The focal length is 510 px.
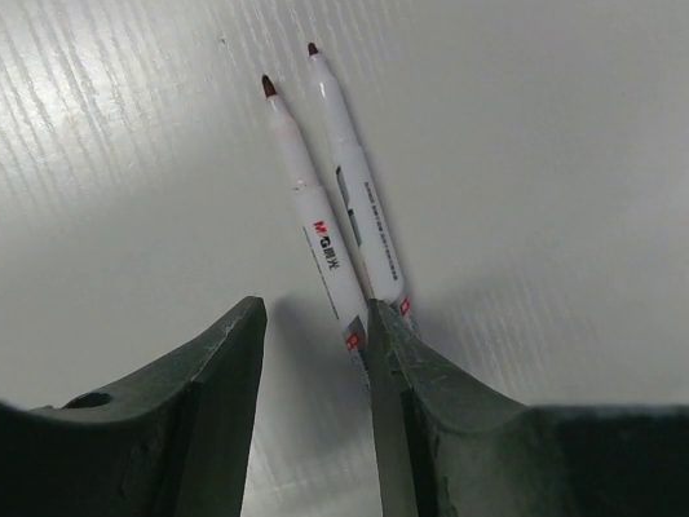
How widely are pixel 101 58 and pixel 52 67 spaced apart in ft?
0.05

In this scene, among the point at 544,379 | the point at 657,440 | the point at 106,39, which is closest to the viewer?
the point at 657,440

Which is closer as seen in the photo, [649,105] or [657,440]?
[657,440]

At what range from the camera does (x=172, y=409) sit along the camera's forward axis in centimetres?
7.2

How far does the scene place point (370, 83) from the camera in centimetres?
15.1

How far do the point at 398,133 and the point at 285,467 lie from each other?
0.11 metres

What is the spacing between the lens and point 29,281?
153 millimetres

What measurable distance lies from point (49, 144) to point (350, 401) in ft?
0.40

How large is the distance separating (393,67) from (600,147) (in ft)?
0.23

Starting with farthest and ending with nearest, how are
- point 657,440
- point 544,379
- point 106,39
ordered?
point 544,379 → point 106,39 → point 657,440

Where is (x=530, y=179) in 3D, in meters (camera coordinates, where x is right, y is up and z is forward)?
(0.058, 0.025, 0.158)

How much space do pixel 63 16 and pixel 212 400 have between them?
0.12 metres

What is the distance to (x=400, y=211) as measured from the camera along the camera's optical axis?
15.6 centimetres

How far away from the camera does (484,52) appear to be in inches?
5.97

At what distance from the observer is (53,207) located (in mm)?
151

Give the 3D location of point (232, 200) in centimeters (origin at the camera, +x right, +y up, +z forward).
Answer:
(-3.4, 1.8, 15.3)

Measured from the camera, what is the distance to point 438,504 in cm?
6.1

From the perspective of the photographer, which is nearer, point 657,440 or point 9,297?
point 657,440

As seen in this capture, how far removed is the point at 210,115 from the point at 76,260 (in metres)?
0.06

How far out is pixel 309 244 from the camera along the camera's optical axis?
0.510 feet

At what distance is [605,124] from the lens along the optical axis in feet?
0.51

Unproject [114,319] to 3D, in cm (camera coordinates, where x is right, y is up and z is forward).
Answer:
(-7.2, -1.9, 15.6)

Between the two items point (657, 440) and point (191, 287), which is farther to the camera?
point (191, 287)
